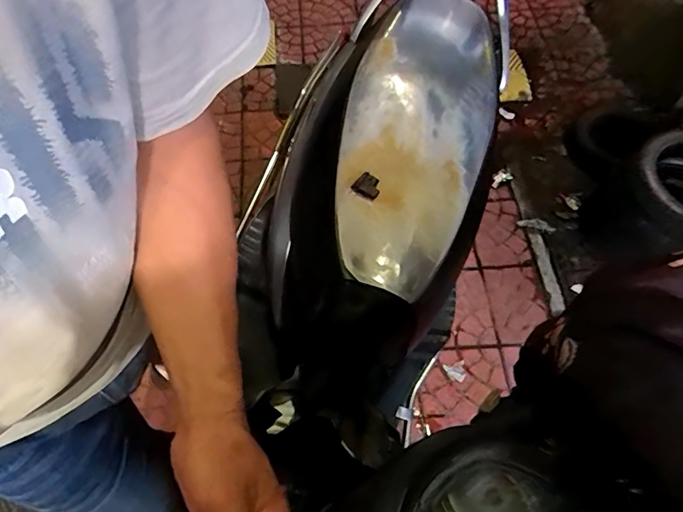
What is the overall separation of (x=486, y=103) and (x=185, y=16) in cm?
66.7

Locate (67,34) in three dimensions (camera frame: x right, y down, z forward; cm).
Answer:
(-13.4, -10.9, 22.2)

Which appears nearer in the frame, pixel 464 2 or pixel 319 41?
pixel 464 2

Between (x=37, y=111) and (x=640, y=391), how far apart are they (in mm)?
420

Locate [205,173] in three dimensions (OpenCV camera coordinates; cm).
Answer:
(-10.7, -6.5, 36.3)

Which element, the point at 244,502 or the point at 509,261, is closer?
the point at 244,502

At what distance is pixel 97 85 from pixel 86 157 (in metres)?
0.041

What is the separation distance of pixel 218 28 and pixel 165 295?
0.657 feet

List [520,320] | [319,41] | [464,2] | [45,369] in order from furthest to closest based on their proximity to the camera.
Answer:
[319,41], [520,320], [464,2], [45,369]

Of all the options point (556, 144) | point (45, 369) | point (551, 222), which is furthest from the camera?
point (556, 144)

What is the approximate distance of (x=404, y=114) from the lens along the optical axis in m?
0.790

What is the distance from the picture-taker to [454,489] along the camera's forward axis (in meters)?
0.334

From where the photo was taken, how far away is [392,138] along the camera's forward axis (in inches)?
30.80

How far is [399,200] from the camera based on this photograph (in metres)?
0.747

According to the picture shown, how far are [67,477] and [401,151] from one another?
25.56 inches

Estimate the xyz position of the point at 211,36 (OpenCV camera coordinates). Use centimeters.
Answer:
(-9.0, -15.1, 32.1)

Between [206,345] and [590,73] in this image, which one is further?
[590,73]

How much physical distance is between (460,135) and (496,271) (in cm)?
74.3

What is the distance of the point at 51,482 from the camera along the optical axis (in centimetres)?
50.0

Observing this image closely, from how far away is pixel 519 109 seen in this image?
1.832m

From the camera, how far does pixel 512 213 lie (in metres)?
1.581

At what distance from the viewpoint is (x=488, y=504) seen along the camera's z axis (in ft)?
1.103

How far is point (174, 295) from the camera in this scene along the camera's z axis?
0.358 metres
